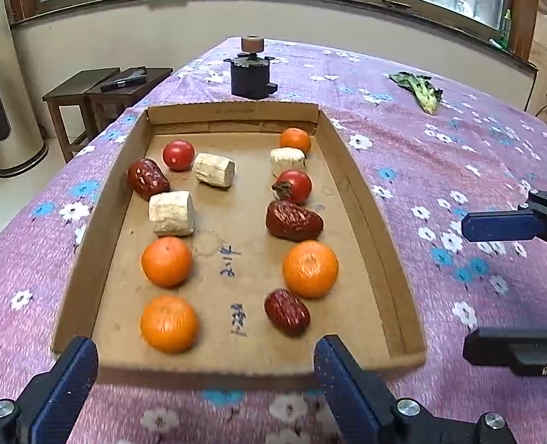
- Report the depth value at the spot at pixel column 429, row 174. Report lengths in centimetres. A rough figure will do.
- ~36 centimetres
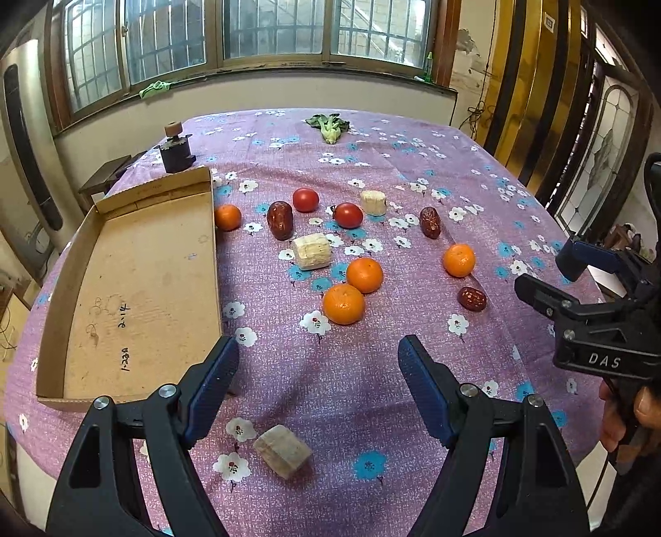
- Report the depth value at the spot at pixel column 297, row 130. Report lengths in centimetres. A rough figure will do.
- ~53 centimetres
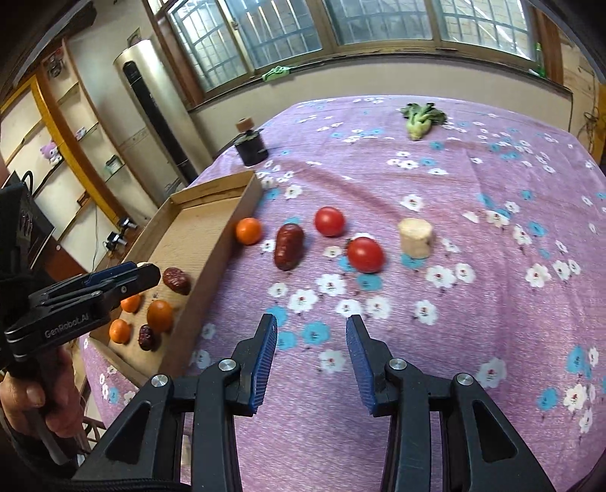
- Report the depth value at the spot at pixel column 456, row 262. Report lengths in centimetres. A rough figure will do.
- ~18 centimetres
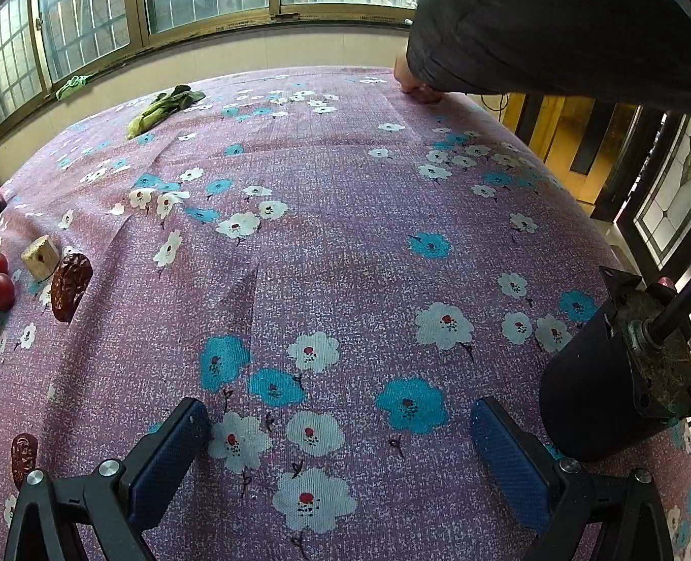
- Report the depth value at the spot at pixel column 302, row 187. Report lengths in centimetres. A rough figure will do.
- ~21 centimetres
